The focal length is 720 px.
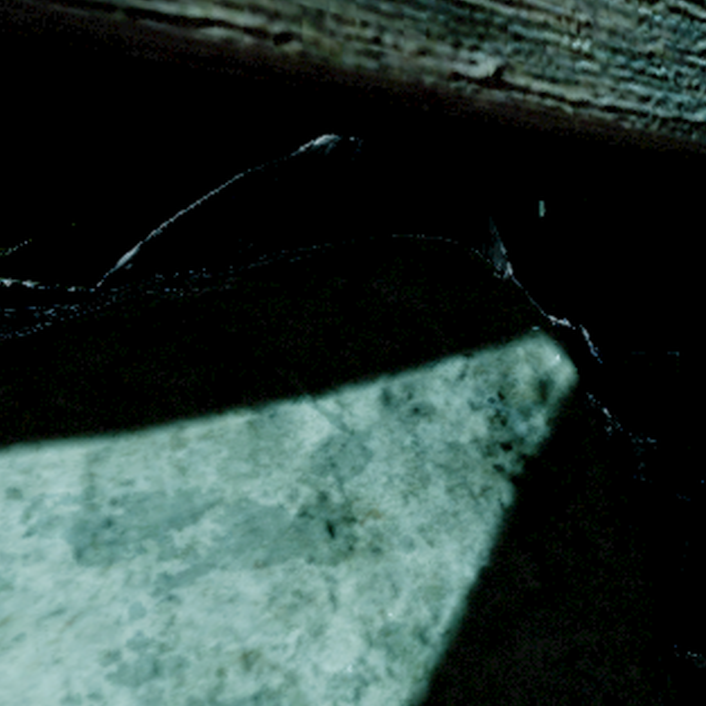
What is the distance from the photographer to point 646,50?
1831 mm

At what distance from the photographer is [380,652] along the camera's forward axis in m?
1.38

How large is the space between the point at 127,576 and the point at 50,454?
0.30 meters

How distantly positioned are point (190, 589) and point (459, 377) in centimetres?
84

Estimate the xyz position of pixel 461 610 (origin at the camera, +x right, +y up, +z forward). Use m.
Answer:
(0.23, -0.53, 1.47)

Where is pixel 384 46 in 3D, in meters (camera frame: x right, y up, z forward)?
(0.08, 0.62, 1.46)

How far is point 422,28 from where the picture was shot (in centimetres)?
150

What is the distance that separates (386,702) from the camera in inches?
52.0

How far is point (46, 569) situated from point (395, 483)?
2.26 feet

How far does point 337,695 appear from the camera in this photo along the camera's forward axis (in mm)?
1311

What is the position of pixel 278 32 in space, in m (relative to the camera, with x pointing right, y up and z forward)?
(-0.12, 0.59, 1.36)

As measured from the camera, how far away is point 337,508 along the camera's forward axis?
5.10 feet

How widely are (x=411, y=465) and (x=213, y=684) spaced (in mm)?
620

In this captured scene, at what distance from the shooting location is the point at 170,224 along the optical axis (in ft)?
12.7

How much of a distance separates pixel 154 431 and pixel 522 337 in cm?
98

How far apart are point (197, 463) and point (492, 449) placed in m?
0.68

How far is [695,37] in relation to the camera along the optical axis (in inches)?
75.7

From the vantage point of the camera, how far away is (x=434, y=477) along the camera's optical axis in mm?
1663
